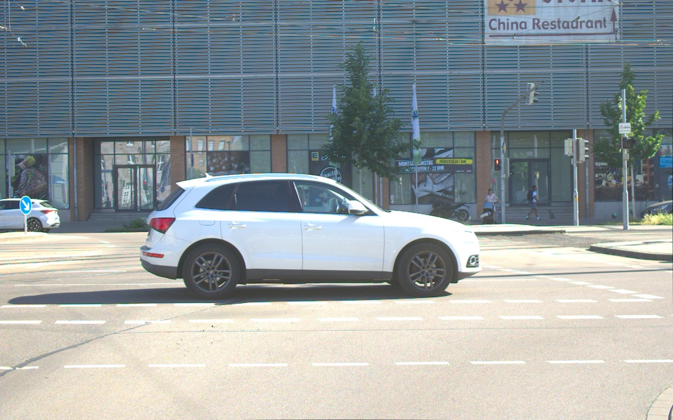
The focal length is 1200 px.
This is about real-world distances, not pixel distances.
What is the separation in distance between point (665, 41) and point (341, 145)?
751 inches

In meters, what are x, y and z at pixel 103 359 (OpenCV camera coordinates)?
(-2.03, 1.35, 10.57)

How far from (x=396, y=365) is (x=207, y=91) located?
5331 cm

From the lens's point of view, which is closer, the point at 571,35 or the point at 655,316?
the point at 655,316

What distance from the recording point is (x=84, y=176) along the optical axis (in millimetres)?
63602

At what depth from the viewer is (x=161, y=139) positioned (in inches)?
2583

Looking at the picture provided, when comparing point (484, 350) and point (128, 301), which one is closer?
point (484, 350)

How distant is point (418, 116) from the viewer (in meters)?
62.3

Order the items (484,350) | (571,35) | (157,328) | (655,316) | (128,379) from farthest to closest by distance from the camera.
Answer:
(571,35), (655,316), (157,328), (484,350), (128,379)

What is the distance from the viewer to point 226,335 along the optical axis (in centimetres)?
1195

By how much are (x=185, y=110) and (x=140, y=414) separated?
55686 mm

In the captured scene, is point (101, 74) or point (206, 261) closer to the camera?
point (206, 261)

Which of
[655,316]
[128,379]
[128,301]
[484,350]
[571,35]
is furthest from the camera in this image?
[571,35]

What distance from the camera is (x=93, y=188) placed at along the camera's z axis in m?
63.6

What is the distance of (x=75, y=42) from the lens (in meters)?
63.3

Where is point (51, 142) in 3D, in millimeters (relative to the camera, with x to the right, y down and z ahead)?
(-15049, -3346, 63907)

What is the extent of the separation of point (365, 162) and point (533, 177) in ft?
45.4

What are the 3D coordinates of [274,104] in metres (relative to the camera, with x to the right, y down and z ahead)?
(-3.10, -5.27, 62.58)

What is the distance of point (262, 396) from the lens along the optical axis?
28.8 feet

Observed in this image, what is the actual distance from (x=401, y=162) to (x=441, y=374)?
53.5 meters

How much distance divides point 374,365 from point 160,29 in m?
54.4

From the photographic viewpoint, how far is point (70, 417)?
7.97 m

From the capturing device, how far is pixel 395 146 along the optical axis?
53.8m
